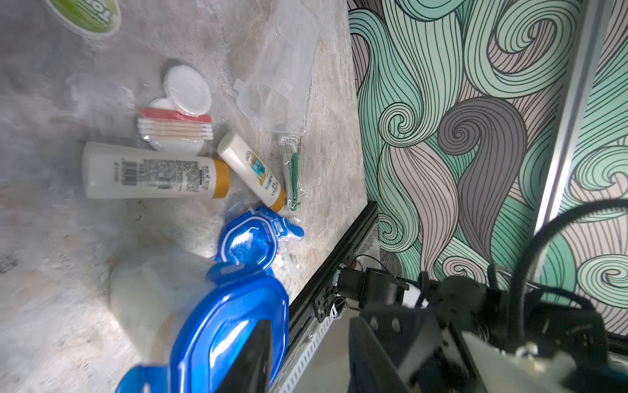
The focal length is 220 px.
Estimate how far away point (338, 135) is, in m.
0.50
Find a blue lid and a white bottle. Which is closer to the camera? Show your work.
Blue lid: pixel (231, 333), depth ≈ 12.7 cm
White bottle: pixel (149, 175), depth ≈ 18.9 cm
Comparison: 12.7 < 18.9
Answer: blue lid
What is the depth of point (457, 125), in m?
0.55
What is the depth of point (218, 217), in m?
0.27
